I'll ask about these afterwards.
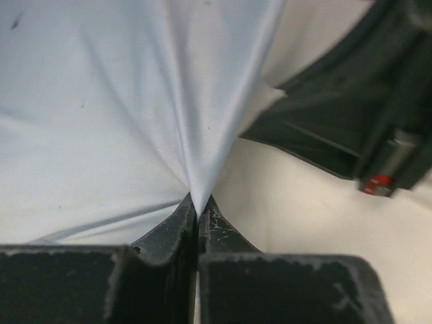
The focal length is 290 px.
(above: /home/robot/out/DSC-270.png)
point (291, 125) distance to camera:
16.6 centimetres
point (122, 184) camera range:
20.9 centimetres
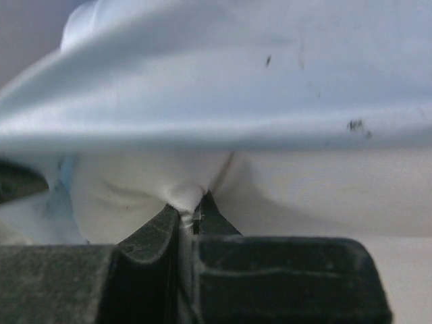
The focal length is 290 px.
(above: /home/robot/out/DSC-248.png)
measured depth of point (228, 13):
11.3 centimetres
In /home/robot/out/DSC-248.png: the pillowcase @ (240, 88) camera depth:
11.4 centimetres
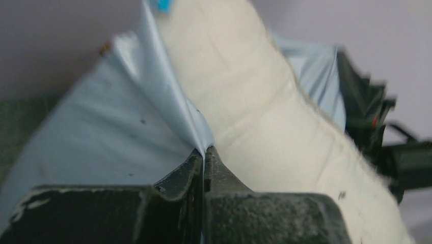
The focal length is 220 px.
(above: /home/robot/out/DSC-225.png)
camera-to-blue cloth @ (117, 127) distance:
17.5 centimetres
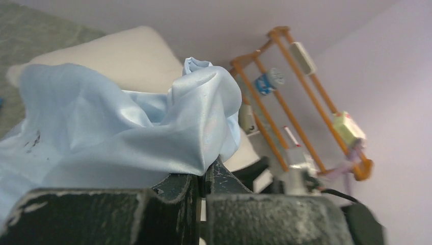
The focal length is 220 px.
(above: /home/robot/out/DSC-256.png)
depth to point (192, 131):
10.0 centimetres
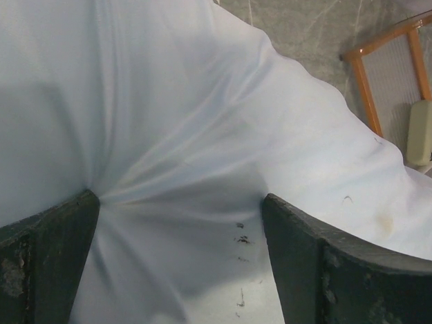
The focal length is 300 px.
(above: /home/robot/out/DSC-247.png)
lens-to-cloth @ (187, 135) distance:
16.5 centimetres
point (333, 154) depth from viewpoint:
19.9 centimetres
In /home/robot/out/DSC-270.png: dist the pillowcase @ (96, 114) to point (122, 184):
5.9 centimetres
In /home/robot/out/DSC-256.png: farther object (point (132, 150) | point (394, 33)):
Point (394, 33)
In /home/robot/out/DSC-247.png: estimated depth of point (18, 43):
13.6 centimetres
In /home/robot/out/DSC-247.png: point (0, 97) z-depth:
13.3 centimetres
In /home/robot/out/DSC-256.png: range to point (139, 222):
3.1 centimetres
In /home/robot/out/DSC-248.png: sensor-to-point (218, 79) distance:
11.4 centimetres
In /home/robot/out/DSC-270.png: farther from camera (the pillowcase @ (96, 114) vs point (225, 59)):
The pillowcase @ (96, 114)
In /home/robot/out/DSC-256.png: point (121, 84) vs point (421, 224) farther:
Point (421, 224)
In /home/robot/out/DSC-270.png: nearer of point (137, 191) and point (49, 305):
Point (49, 305)
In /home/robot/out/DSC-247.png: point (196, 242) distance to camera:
16.7 centimetres
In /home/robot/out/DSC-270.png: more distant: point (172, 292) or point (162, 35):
Point (162, 35)
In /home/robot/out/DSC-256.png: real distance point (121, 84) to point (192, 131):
36.8 centimetres
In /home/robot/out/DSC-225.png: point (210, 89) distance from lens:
18.4 centimetres
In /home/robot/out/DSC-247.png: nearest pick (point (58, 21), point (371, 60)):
Point (58, 21)
